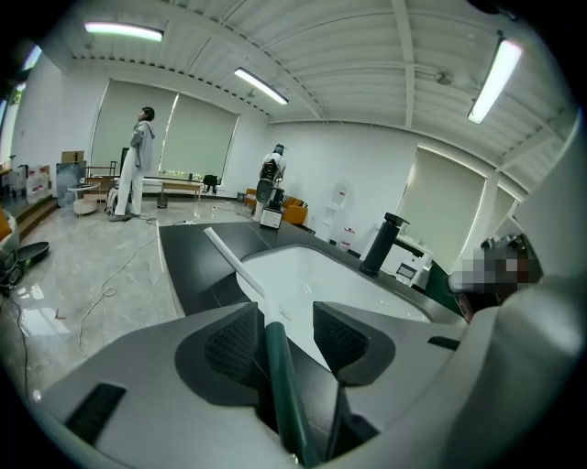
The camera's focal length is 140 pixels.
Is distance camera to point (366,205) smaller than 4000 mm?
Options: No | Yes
Yes
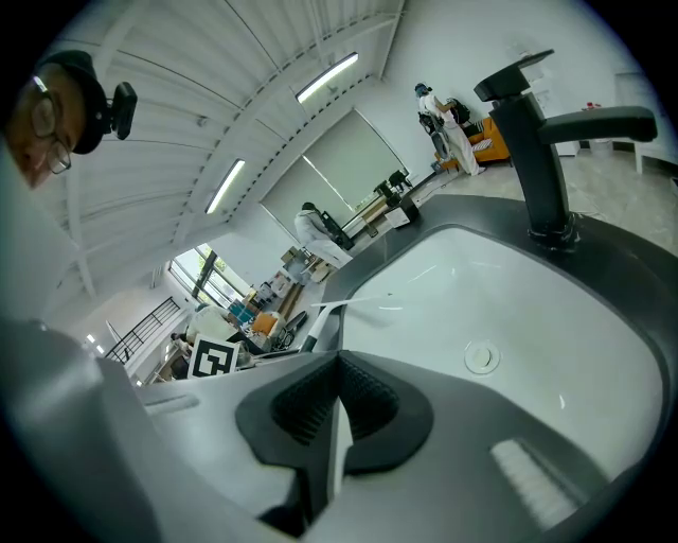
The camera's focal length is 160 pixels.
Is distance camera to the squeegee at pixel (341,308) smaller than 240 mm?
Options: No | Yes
No
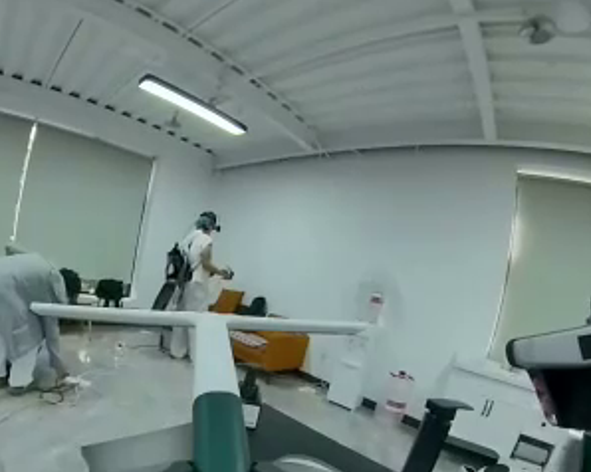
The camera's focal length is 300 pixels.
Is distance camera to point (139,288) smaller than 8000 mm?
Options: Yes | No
Yes
